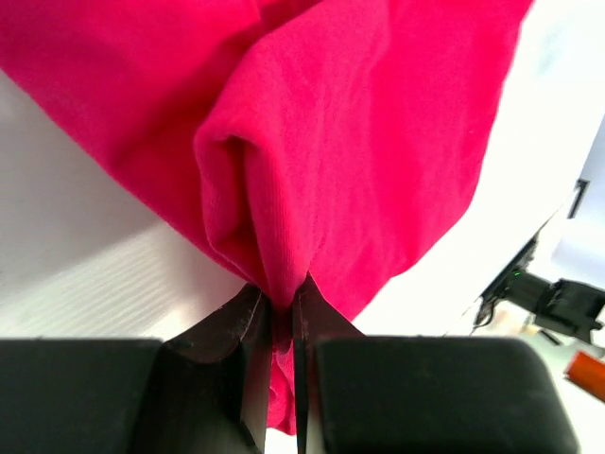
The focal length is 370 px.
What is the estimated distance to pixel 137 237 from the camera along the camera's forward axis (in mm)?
155

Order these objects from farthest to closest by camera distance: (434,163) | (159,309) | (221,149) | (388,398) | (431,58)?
(434,163) → (431,58) → (159,309) → (221,149) → (388,398)

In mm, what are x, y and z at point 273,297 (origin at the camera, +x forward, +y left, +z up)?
(119, 8, -21)

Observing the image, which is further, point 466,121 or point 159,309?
point 466,121

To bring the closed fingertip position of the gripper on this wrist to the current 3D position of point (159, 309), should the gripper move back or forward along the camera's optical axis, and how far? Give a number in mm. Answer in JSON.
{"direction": "forward", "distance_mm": 30}

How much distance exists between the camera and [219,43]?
0.427 ft

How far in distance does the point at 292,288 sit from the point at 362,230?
11.3cm

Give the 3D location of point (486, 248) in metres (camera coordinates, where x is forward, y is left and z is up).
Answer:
(0.513, -0.263, -0.021)

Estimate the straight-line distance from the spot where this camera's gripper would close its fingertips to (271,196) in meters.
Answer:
0.05

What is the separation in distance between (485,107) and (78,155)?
249 millimetres

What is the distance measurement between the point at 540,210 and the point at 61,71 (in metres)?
0.73

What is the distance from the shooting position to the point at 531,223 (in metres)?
0.64

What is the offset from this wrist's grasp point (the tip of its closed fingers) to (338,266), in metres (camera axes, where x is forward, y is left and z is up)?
(0.063, -0.029, -0.002)

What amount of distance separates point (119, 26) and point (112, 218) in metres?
0.07

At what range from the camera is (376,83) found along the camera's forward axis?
0.637 ft

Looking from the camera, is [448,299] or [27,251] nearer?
[27,251]

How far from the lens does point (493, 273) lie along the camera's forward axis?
60.7 cm

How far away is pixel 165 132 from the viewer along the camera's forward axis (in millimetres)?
127

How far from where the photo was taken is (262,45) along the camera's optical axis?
12.8 centimetres

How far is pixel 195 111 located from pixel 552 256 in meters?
1.03

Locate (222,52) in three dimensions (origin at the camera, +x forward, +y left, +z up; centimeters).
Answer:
(13.1, 2.7, 6.5)

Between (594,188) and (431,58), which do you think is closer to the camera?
(431,58)

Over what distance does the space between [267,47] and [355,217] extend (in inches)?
4.36

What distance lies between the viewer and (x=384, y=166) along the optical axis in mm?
220

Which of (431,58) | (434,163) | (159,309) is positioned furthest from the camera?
(434,163)

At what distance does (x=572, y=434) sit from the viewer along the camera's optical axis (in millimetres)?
29

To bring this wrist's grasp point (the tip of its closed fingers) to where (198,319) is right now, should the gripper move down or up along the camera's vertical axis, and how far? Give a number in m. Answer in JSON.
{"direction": "down", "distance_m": 0.030}
